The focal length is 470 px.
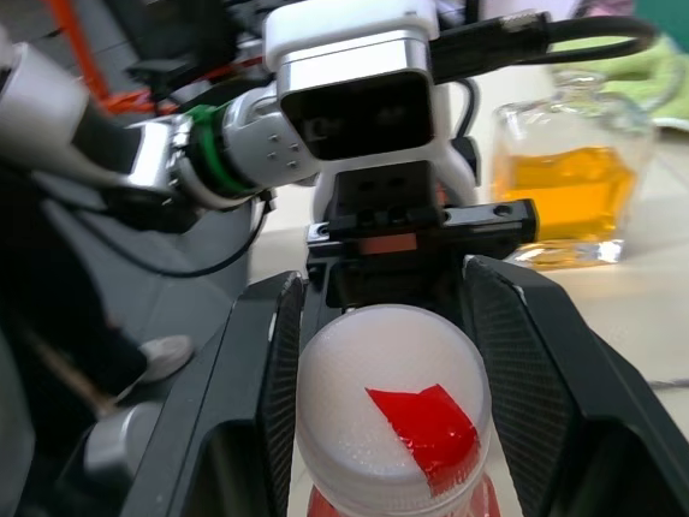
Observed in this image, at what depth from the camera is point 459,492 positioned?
3.09 inches

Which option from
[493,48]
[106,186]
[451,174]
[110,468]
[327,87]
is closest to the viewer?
[327,87]

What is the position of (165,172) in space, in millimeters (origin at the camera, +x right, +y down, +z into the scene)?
(-112, -54, 292)

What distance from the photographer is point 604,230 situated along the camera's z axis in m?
0.325

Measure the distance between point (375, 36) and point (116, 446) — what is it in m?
0.446

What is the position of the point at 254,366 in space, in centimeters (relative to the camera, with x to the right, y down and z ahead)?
(-1.3, 1.5, 6.8)

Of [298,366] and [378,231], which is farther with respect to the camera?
[378,231]

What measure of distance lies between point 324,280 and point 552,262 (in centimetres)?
24.5

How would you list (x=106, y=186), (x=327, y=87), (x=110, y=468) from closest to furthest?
(x=327, y=87) < (x=106, y=186) < (x=110, y=468)

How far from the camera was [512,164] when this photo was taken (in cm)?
31.2

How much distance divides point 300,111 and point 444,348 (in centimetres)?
7.3

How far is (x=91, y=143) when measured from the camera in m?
0.277

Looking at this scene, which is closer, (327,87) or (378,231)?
(327,87)

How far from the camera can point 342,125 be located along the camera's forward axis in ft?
0.426

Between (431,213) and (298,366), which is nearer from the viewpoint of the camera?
(298,366)

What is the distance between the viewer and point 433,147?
0.153 m

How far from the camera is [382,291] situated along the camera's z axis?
165 millimetres

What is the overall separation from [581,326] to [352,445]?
40 mm

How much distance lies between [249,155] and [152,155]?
80mm

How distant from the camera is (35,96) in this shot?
249 millimetres

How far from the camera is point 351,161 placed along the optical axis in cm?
15.5

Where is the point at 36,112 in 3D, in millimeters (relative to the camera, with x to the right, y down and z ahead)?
(-168, -80, 251)

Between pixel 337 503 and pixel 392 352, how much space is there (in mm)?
28
